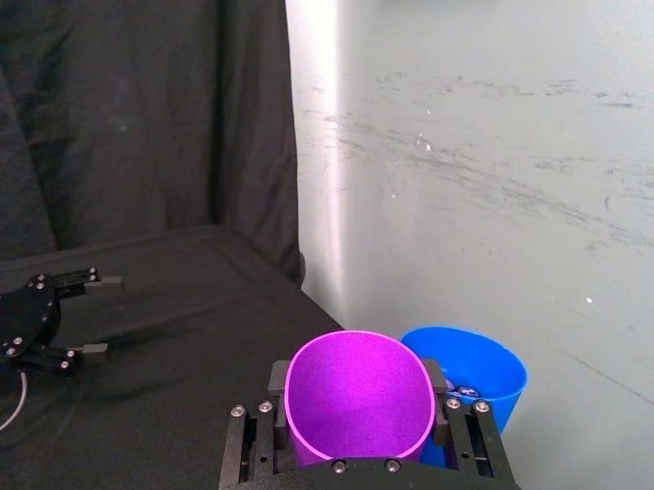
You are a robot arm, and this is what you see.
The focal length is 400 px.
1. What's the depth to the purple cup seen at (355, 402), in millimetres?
Its depth is about 168mm.
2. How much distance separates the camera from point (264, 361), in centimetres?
Its depth is about 47.0cm.
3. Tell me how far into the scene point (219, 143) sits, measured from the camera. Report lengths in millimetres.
The camera is 846mm from point (219, 143).
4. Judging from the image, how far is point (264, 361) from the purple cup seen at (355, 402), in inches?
They're about 12.6in apart.
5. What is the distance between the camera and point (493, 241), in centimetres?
The camera is 62.9cm from point (493, 241).
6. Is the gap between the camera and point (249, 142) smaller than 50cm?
nope
